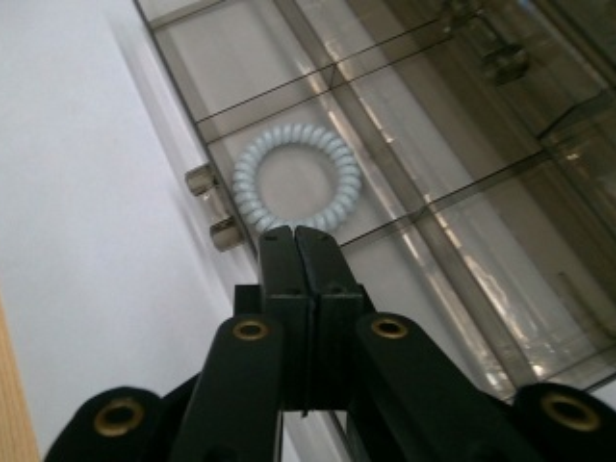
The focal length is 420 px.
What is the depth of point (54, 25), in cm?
21.0
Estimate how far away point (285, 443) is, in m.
0.15
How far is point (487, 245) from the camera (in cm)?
16.8
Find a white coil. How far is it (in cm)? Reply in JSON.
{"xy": [301, 133], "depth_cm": 18.6}
